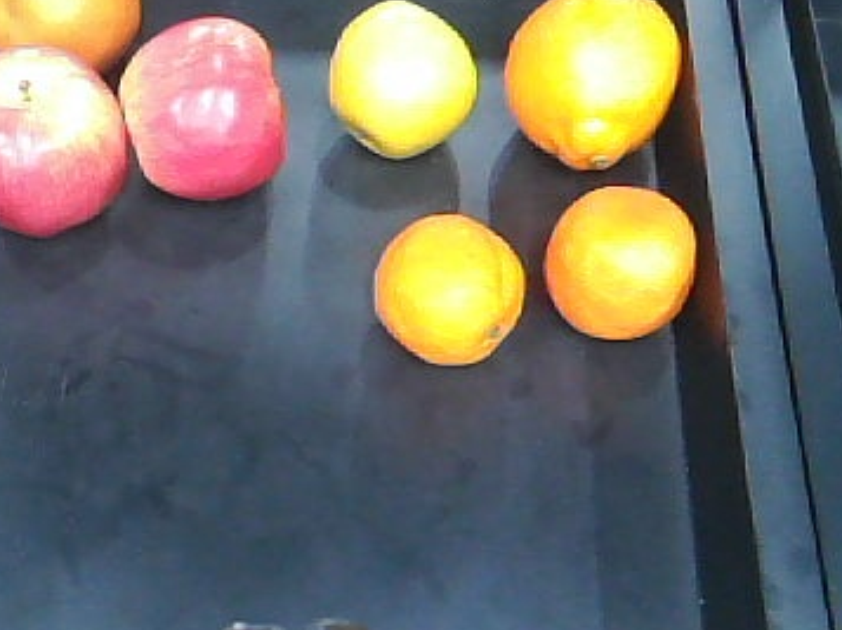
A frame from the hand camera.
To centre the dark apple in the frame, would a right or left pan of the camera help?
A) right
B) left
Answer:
B
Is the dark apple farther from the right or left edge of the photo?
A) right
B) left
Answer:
A
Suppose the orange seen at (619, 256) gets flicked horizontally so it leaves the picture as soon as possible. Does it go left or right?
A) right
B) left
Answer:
A
